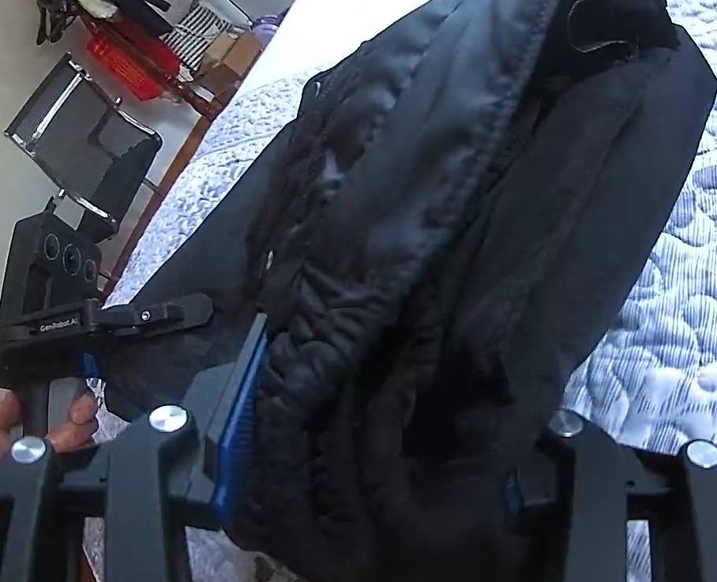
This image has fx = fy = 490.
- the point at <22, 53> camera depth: 1.828 m
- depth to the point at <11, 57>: 1.793 m
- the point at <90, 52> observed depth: 1.995 m
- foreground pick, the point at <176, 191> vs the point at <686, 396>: the point at <686, 396>
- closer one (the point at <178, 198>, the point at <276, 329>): the point at <276, 329>
